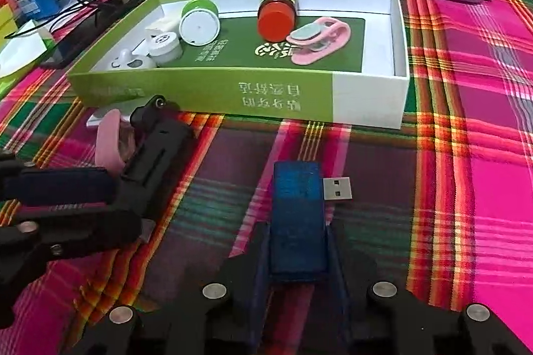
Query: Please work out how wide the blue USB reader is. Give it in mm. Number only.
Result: 21
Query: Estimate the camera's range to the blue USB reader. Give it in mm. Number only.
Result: 110
